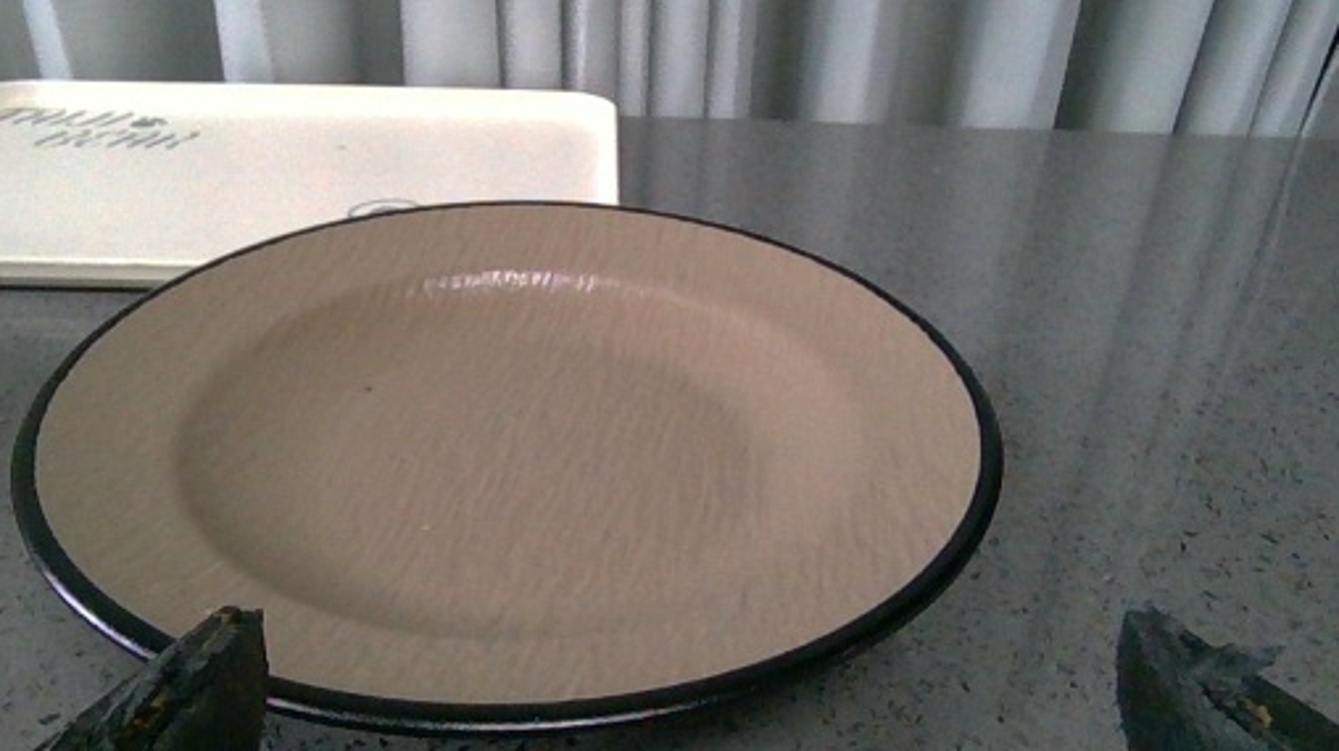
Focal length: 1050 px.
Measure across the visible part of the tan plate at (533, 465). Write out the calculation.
True span ~ 20.7 cm
Edges: (17, 466), (1000, 466)
Span in pixels = 1000 - 17 = 983 px
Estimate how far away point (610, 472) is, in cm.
27.0
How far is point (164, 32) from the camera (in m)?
0.660
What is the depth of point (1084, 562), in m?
0.273
